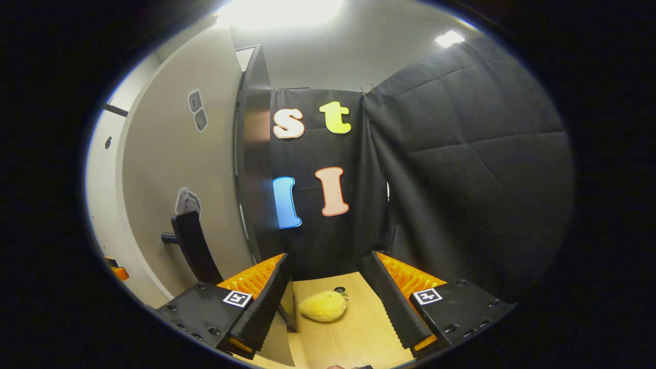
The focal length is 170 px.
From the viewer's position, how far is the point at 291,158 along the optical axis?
871 millimetres

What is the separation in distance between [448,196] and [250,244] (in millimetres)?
684

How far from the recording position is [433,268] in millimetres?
564

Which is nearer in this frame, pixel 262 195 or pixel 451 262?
pixel 262 195

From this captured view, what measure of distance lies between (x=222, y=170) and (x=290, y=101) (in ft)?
2.905

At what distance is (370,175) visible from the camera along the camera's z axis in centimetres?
98.1

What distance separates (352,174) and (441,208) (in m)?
0.561

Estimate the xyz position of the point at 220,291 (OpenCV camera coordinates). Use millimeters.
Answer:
(-62, 67, 60)

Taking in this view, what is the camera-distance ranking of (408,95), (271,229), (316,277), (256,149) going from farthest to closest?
(316,277), (408,95), (271,229), (256,149)

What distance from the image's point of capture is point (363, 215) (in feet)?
3.207

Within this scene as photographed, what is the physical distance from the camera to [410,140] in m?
0.687

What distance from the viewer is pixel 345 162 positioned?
3.173 feet

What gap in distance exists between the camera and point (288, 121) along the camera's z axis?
864 mm

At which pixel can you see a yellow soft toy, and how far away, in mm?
(323, 305), 434 mm

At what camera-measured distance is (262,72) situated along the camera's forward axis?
342 millimetres

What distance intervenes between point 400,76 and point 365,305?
4.255 ft

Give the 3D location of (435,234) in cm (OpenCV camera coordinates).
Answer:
(47.6, 23.3, 59.1)

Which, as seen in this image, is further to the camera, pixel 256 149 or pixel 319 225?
pixel 319 225
